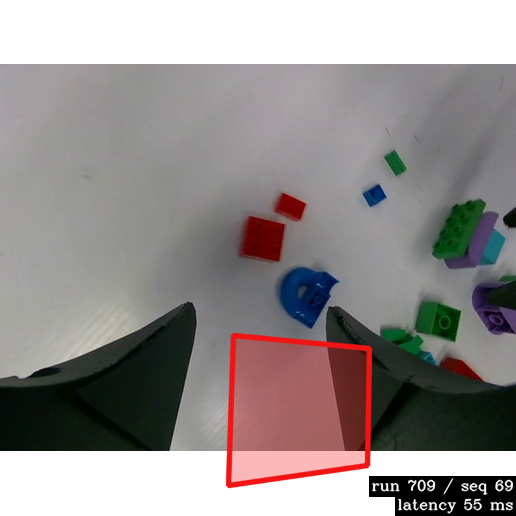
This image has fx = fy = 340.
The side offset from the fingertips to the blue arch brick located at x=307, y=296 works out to 34 mm right.
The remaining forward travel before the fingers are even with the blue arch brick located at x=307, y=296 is 84 mm.
